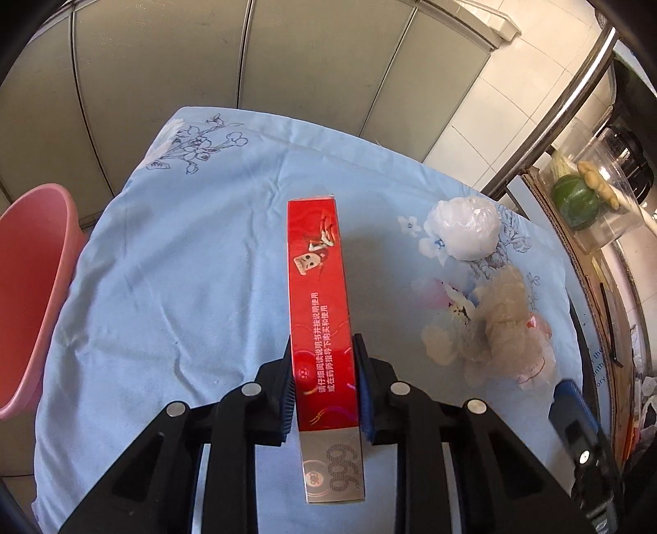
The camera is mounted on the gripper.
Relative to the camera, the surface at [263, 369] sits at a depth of 0.09 m.
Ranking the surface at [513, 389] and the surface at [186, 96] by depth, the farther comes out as the surface at [186, 96].
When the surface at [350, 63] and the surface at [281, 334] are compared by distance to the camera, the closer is the surface at [281, 334].
